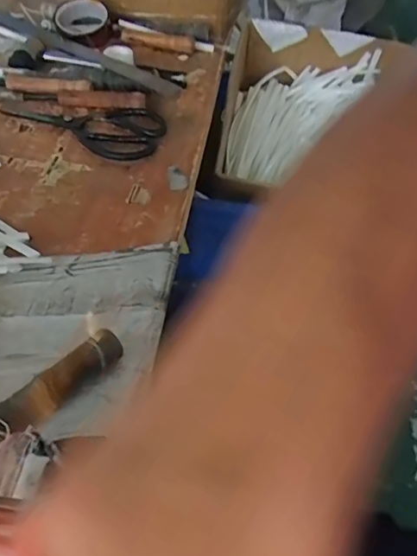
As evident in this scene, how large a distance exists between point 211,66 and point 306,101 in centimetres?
22.3

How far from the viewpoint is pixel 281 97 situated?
96.5cm

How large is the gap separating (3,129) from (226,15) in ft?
1.578

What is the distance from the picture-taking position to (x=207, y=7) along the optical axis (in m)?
0.907

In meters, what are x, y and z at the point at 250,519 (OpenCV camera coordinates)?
(0.008, 0.046, 0.092)

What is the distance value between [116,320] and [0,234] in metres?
0.173

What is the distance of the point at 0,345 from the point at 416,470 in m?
1.088

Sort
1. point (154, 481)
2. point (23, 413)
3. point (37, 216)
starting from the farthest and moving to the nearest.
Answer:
point (37, 216) > point (23, 413) > point (154, 481)

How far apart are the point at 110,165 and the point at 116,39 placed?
38.9cm

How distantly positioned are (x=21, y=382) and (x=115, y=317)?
0.098 m

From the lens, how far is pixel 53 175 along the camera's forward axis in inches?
23.82

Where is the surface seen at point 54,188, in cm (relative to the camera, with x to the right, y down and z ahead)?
(-18.5, -10.7, 58.8)

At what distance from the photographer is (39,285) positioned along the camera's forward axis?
18.92 inches

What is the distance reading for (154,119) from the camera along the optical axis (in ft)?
2.273

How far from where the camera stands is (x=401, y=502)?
3.665 feet

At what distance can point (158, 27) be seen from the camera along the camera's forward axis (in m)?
0.902

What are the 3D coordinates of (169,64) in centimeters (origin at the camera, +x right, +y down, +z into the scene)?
(-7.0, -38.5, 87.6)

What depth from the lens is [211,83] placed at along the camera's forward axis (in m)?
0.792

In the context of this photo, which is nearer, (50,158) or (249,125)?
(50,158)

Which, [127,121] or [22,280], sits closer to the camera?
[22,280]

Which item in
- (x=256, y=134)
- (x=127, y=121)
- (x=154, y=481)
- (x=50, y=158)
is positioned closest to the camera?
(x=154, y=481)

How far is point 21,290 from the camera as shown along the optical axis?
47.6 centimetres
